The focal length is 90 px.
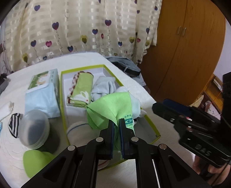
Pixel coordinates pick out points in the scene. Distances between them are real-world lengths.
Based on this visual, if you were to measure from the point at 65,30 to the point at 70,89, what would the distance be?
53.3 centimetres

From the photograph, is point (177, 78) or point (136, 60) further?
point (136, 60)

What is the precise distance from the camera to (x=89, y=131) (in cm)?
11.7

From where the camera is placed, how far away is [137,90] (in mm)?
279

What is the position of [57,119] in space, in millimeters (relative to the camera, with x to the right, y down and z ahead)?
(-125, 52, 162)

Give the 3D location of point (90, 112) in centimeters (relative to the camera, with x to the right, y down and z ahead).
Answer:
(-3.7, 2.7, 13.0)

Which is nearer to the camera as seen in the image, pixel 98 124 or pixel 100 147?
pixel 100 147

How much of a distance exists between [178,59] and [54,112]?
92.0 cm

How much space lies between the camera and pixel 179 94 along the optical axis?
72.4 centimetres

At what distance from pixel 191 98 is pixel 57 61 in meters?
1.03

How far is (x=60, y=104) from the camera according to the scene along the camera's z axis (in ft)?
0.53

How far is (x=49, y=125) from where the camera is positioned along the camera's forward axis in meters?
0.11

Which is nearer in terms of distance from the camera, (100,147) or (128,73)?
(100,147)

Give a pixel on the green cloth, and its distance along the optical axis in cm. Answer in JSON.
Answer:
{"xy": [111, 107], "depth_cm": 13.3}

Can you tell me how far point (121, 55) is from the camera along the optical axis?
0.85 metres

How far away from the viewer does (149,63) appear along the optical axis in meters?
0.94

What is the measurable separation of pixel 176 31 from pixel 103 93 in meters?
0.88

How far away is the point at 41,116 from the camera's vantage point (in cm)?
10.6
